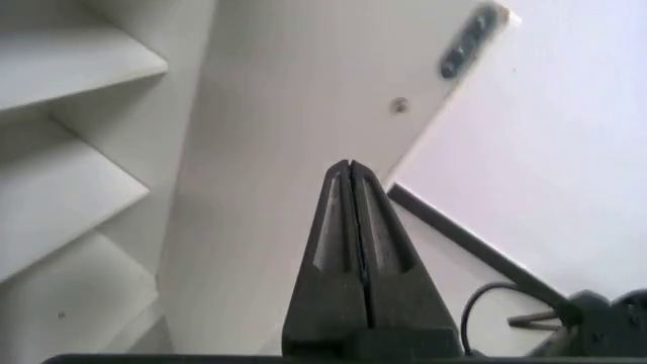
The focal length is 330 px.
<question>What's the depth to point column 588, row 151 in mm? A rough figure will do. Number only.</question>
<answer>645</answer>
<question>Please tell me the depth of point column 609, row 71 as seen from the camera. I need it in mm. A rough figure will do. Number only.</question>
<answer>573</answer>
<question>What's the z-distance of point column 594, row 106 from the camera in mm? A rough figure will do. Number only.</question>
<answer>603</answer>
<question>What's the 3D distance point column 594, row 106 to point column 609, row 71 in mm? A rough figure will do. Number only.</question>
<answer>63</answer>
